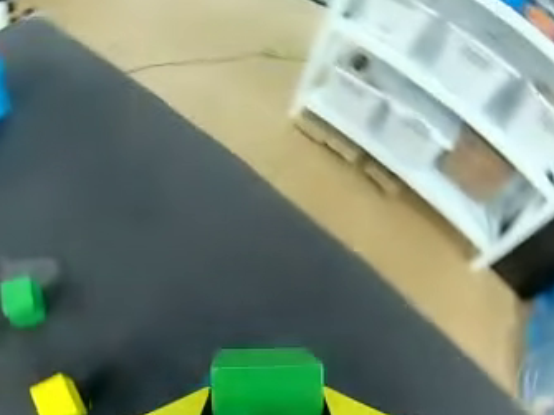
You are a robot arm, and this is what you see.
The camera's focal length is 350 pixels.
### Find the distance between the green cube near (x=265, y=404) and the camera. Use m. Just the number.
0.09

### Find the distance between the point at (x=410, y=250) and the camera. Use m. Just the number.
1.31

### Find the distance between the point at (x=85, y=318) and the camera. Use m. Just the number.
0.25

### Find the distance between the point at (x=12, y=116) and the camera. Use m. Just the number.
0.36

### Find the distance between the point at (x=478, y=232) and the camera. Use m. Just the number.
1.27

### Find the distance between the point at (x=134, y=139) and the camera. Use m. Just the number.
0.37

